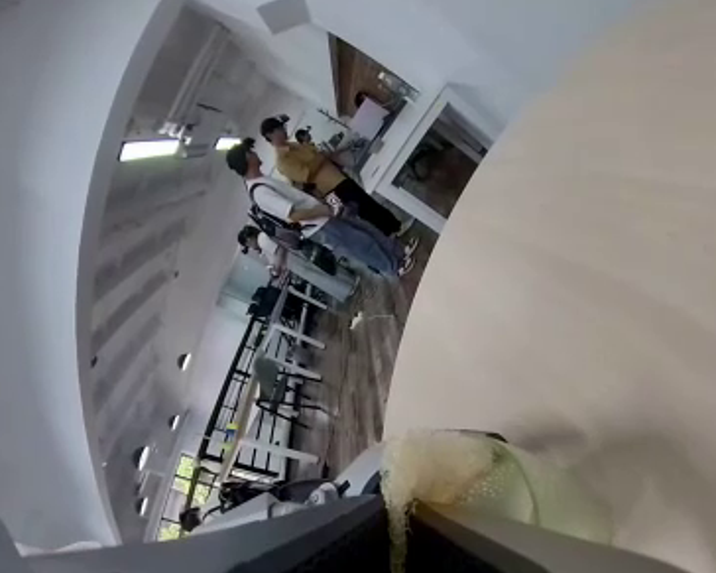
Operator: Tell me how far into the scene the spot at pixel (138, 361) sits, measured from the camera. A rough figure will do.
Robot: 14 ft
Operator: Is the spot at pixel (492, 253) or the spot at pixel (142, 319) the nearer one?
Robot: the spot at pixel (492, 253)
Operator: If I'm looking through this camera, how far away is the spot at pixel (473, 268)? A rough figure will do.
Robot: 1 ft
Operator: Tell me how far it is between the spot at pixel (492, 253) and the spot at pixel (294, 438). A rough figure will do.
Robot: 10 ft
Operator: How much extra depth does the spot at pixel (136, 318) have over the sponge @ (431, 469)? A rough figure will do.
Robot: 13 ft
Operator: How far from the camera would you say the spot at pixel (294, 438) is? A rough figure will do.
Robot: 9 ft
Operator: Between the sponge @ (431, 469) and the spot at pixel (473, 268), what's the distance? A rough figure will do.
Robot: 1 ft
Operator: Is the spot at pixel (477, 371) more than 0.33 ft from where the picture was taken? Yes or no?
Robot: yes
